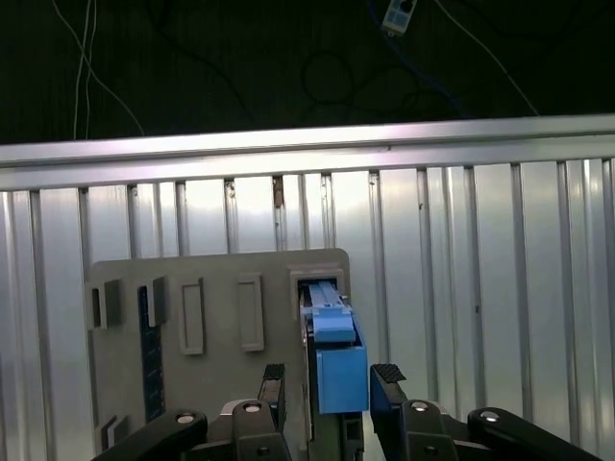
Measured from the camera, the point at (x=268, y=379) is 13.9 centimeters away.
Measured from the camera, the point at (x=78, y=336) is 31.0 centimeters away.
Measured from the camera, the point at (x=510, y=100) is 116.0 centimeters away.
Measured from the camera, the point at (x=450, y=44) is 115.0 centimeters away.
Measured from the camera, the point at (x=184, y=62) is 113.9 centimeters away.
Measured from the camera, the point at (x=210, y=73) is 114.0 centimeters away.
